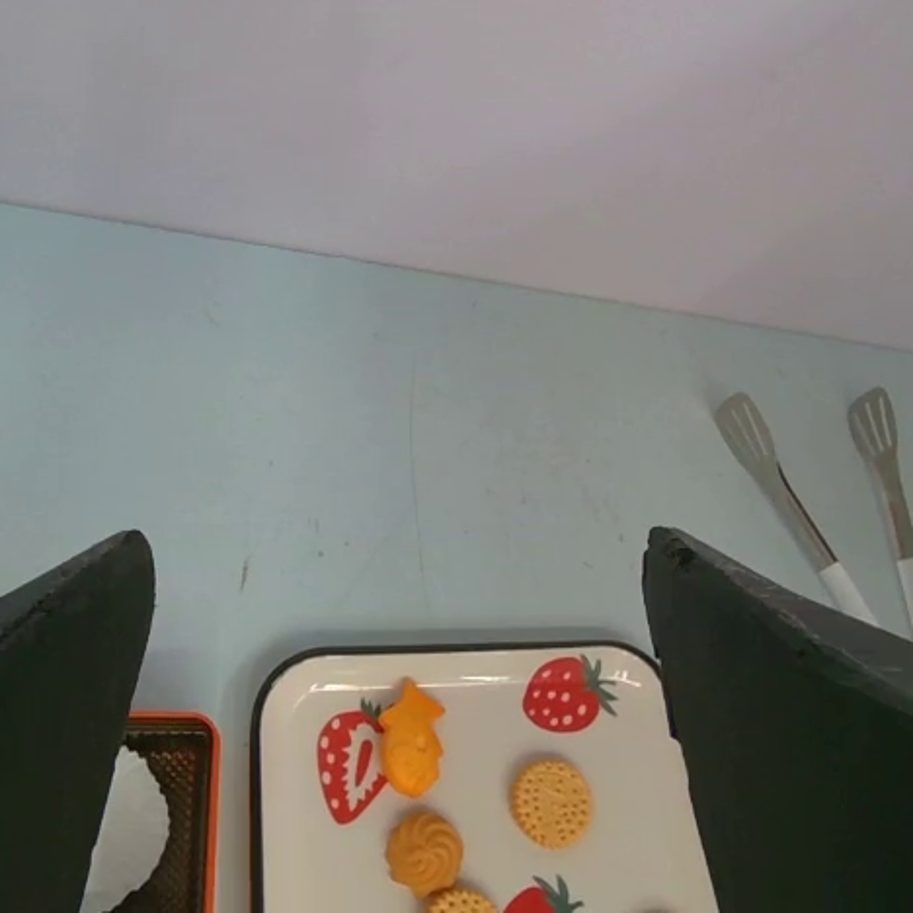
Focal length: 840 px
**Question:** Were the golden cookie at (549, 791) dragged directly away from the gripper, would it drift right or left in this view?
a. left b. right
**Answer:** b

**Question:** Which direction, right or left, in the camera's frame, would you tell someone to slide the gripper so it sits level with the golden cookie side to side?
a. right b. left
**Answer:** a

